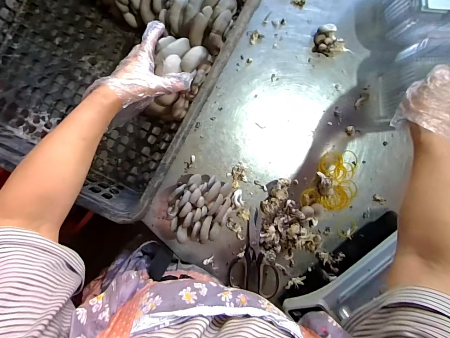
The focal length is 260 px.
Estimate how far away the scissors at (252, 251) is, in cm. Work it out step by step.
Edge pixels: (257, 208), (258, 294)
Real span across the view ≈ 18.5 cm
Span in the image = √((258 - 257)² + (294 - 208)²) = 86 px
Depth = focal length × real span / span in the image = 260 × 18.5 / 86 = 55.9 cm
